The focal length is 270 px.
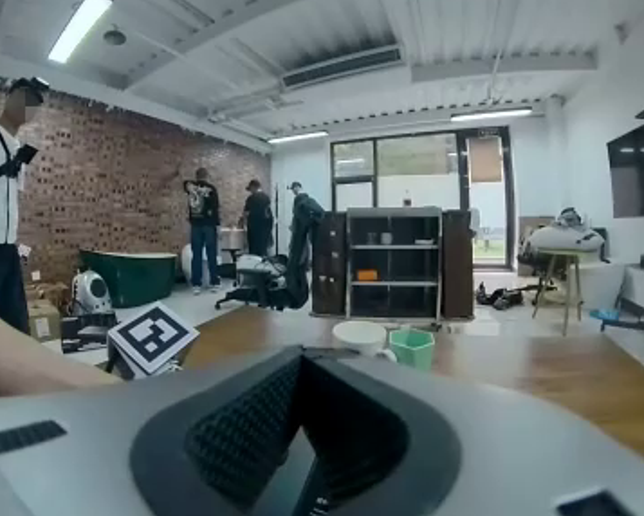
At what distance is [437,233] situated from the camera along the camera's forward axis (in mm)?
2139

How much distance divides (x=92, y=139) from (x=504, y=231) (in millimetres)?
6363

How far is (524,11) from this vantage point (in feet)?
5.267

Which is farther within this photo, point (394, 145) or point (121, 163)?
point (394, 145)

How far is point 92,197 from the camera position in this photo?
2.621m

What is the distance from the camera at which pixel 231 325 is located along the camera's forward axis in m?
0.718

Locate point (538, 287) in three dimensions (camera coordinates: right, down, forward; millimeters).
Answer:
(2589, 432, 2876)

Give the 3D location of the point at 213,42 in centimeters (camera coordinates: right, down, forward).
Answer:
(-102.3, -203.7, 199.0)

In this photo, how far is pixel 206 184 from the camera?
341.0 cm

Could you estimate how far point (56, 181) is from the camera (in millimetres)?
2194

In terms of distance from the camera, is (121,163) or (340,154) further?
(340,154)

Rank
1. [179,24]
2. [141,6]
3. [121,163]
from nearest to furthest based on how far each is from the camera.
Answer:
[141,6]
[179,24]
[121,163]

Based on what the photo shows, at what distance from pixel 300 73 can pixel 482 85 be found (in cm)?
268.0

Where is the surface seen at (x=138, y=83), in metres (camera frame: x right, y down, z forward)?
(-2.275, -2.093, 2.508)

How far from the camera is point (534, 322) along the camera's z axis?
229.9cm

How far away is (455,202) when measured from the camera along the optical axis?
4.623 metres

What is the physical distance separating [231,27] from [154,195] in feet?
8.282

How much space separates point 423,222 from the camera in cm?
236.2

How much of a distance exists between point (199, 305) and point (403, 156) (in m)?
4.234

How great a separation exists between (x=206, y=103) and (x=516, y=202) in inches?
211.90

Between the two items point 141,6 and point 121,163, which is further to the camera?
point 121,163

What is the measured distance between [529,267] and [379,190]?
9.524ft

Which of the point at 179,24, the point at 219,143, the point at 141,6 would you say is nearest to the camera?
the point at 141,6
